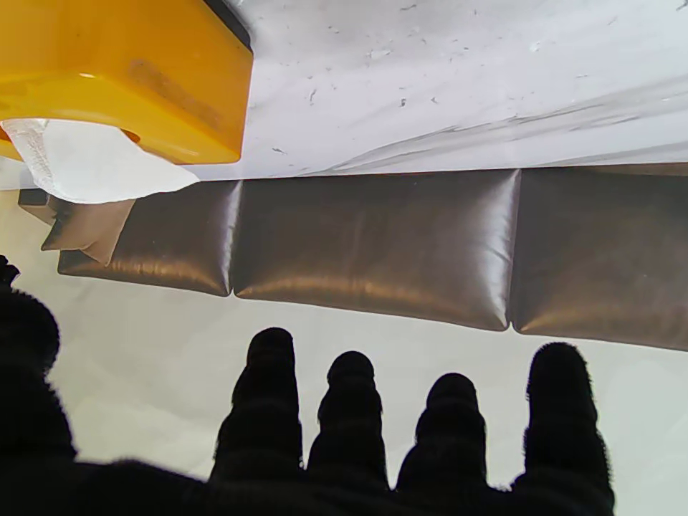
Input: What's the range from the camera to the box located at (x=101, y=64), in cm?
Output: 12.9 centimetres
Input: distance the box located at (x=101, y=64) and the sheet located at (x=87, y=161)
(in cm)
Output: 9.2 centimetres
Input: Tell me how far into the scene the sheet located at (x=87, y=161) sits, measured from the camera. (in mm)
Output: 203 millimetres
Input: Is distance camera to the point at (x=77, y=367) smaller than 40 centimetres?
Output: no
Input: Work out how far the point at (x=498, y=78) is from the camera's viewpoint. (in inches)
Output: 10.4 inches
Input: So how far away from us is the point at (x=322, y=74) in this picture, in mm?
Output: 272 millimetres
